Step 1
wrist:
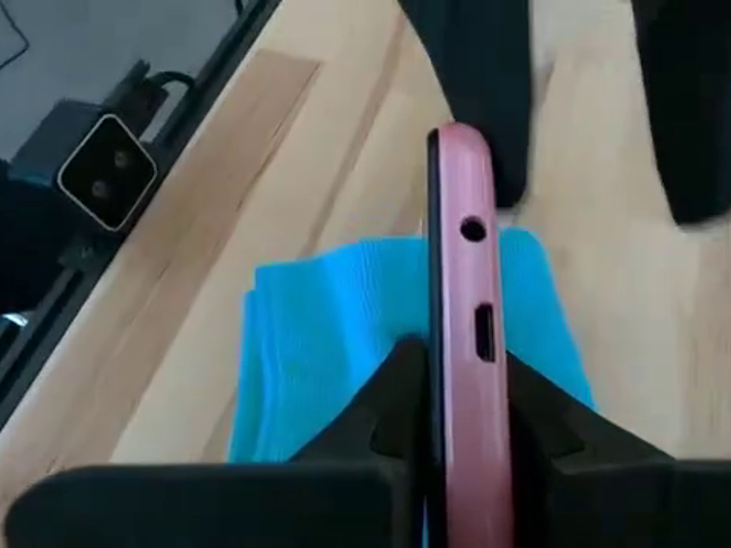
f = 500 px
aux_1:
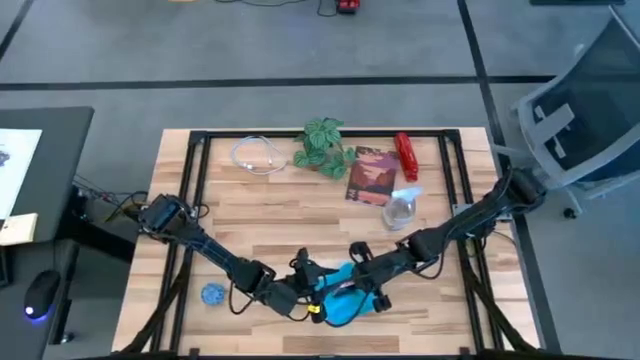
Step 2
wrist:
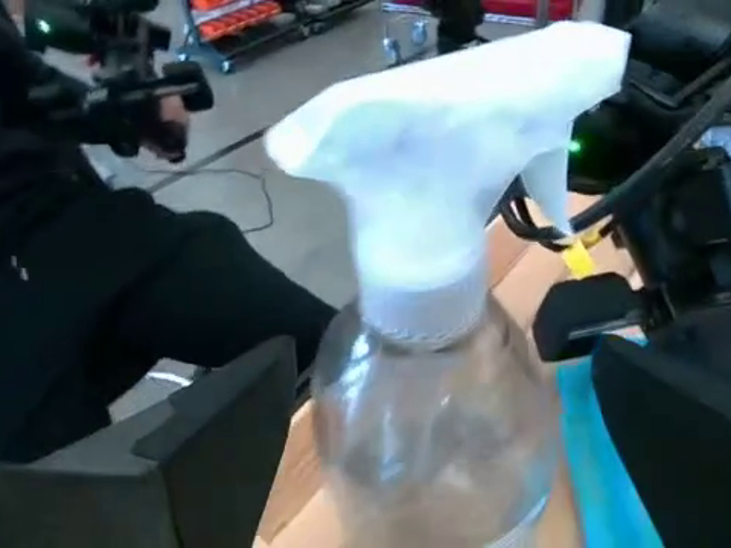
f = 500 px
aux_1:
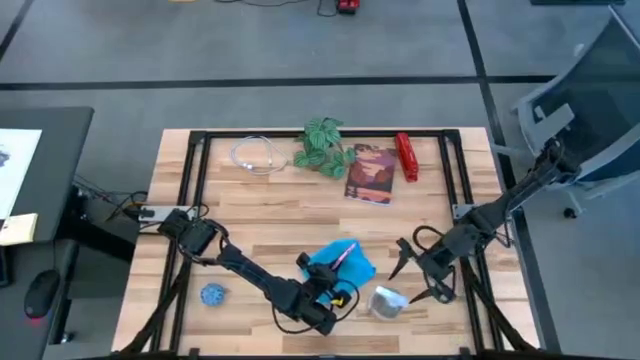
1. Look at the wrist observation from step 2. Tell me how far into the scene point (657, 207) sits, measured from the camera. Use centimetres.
24.2
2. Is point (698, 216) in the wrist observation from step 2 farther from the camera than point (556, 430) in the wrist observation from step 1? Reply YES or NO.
YES
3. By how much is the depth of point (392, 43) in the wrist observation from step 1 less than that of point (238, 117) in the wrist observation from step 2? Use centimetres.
282.8
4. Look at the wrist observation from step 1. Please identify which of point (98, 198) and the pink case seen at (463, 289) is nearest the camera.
pink case seen at (463, 289)
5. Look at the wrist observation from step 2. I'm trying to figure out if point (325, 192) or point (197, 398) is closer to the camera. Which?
point (197, 398)
